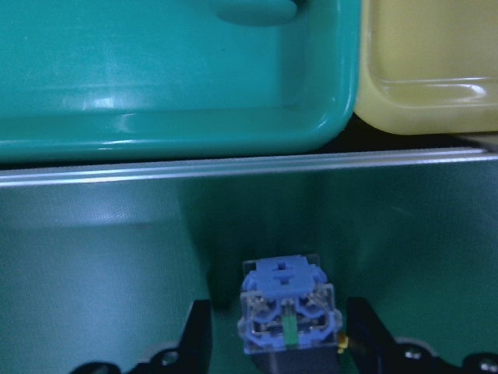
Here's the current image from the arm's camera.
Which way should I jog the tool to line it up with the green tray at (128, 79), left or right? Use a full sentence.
Measured against the claw, the green tray at (128, 79) lies left.

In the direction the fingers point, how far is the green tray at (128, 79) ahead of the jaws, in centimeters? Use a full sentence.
Only counting the approach direction, the green tray at (128, 79) is forward of the fingertip plane by 4.0 cm.

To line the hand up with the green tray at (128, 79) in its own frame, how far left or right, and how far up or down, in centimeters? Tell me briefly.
Shift 7.5 cm left and 11.0 cm up.

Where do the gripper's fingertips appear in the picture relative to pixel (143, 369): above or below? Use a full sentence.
In the picture, the gripper's fingertips are above pixel (143, 369).

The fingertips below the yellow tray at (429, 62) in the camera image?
Yes.

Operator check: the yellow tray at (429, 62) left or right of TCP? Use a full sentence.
To center on the yellow tray at (429, 62), the arm must translate right.

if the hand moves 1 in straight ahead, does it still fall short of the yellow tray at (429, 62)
yes

